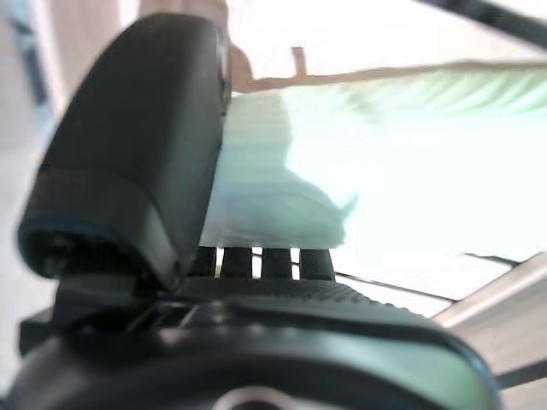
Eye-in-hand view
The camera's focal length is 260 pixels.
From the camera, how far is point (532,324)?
~22.0 cm
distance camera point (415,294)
~27.6 cm
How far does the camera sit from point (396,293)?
~28.0 cm
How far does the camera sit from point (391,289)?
~27.7 cm
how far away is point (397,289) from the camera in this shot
~27.5 cm
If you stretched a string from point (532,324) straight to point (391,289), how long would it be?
~11.3 cm
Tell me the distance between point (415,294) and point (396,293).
~1.9 cm
